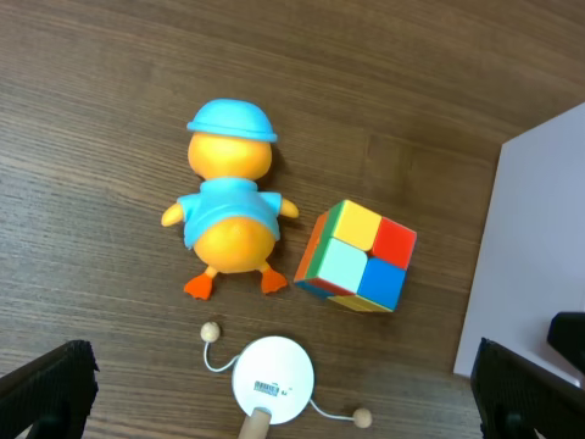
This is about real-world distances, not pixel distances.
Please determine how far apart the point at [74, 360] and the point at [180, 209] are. 14.4 centimetres
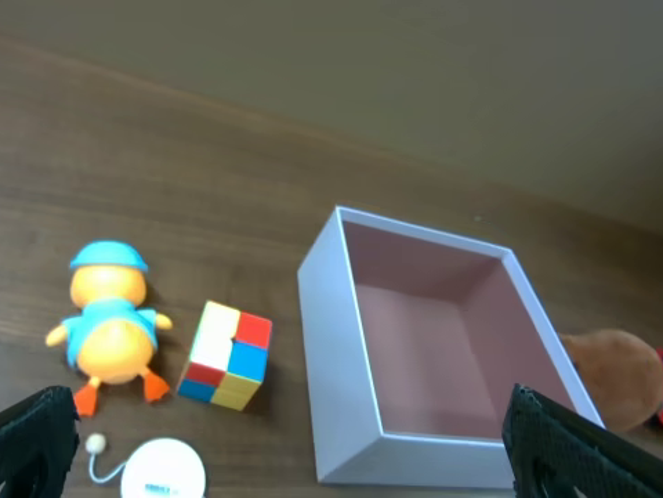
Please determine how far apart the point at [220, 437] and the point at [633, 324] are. 59.0 centimetres
